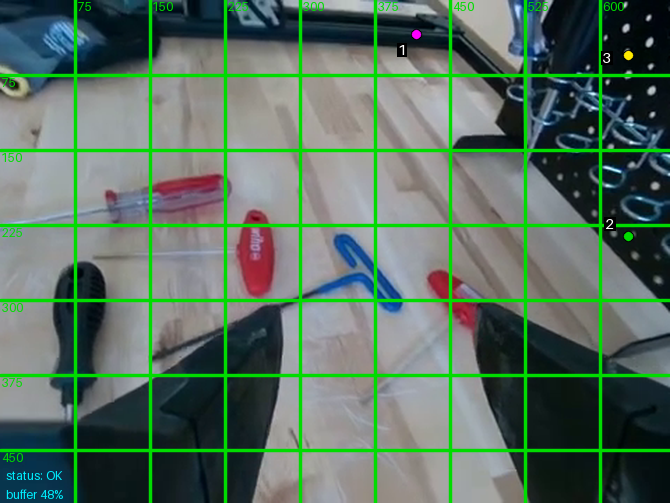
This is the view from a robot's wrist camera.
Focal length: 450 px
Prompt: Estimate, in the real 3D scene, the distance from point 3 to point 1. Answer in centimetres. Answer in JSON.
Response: {"result_cm": 37.6}

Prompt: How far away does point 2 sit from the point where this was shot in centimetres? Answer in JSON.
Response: {"result_cm": 36.1}

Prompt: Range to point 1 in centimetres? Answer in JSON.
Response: {"result_cm": 66.6}

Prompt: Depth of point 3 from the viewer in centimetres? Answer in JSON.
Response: {"result_cm": 34.8}

